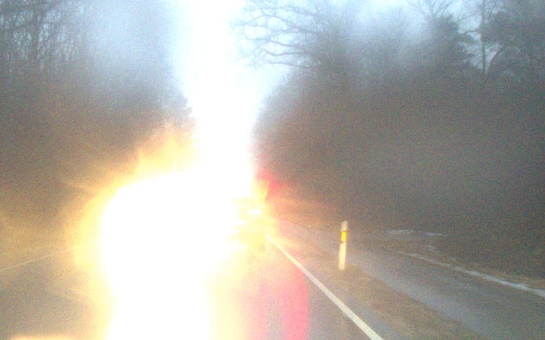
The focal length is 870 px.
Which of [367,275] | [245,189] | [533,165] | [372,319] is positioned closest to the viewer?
[372,319]

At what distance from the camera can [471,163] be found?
33.9 meters

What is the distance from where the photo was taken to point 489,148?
112 feet

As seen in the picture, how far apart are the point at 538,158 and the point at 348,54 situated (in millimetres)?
32616

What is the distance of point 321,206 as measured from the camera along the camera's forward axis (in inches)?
758

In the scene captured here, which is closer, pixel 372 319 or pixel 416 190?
pixel 372 319

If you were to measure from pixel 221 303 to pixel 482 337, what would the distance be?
44.8ft

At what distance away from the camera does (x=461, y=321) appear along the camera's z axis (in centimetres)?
1128

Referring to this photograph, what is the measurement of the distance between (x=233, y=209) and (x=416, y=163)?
108ft

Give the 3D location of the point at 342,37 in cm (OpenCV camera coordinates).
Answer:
(477, -867, 6022)

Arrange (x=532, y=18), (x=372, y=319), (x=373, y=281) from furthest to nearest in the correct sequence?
(x=532, y=18) > (x=373, y=281) > (x=372, y=319)

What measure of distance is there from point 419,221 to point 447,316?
3506cm

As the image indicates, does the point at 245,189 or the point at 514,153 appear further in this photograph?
the point at 514,153

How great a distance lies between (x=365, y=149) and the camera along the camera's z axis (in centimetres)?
5950

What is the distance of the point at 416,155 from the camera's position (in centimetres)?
5464

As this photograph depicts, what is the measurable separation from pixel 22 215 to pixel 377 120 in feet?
74.0

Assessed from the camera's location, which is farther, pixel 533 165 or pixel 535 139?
pixel 533 165

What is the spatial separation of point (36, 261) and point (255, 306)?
5.74 m

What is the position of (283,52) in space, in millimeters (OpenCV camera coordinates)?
(730, -7781, 60814)

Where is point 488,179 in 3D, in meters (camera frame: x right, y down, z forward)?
(8.32, 0.35, 33.75)

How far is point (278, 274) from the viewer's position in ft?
75.3

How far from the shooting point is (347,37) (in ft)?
198

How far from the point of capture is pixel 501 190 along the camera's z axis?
1253 inches
